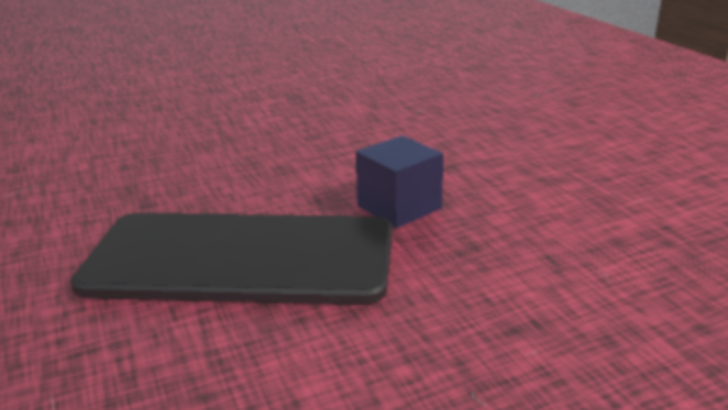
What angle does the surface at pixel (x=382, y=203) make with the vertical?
0 deg
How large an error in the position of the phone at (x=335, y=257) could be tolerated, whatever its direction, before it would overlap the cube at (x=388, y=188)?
5 millimeters
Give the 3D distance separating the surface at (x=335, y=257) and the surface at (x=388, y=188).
53 millimeters
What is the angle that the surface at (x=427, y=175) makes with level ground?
90 deg
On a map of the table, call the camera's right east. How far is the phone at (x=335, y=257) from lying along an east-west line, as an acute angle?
5 deg
